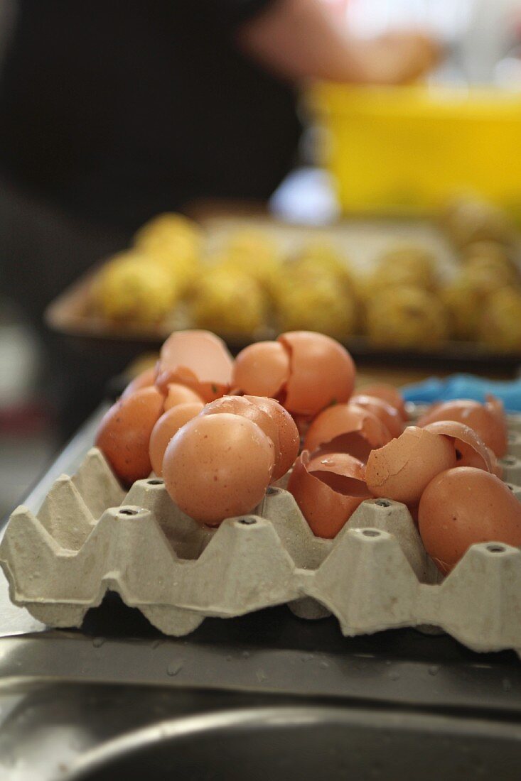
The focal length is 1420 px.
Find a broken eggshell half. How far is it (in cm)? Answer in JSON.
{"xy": [325, 496], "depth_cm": 58.6}
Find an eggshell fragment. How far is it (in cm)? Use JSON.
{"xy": [218, 467], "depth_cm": 54.0}
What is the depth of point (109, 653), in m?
0.541
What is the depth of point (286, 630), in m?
0.558
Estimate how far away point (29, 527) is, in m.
0.566
